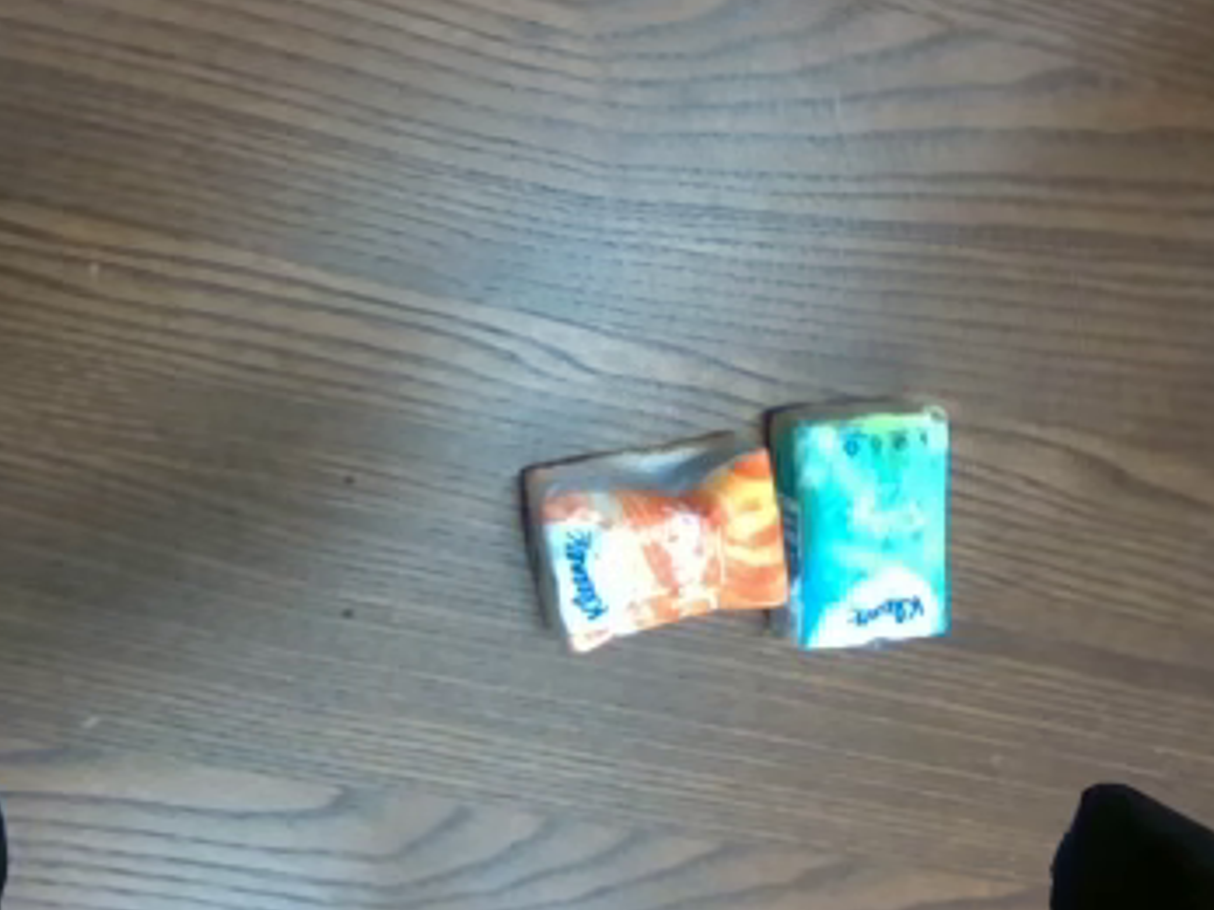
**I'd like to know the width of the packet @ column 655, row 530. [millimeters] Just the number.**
74

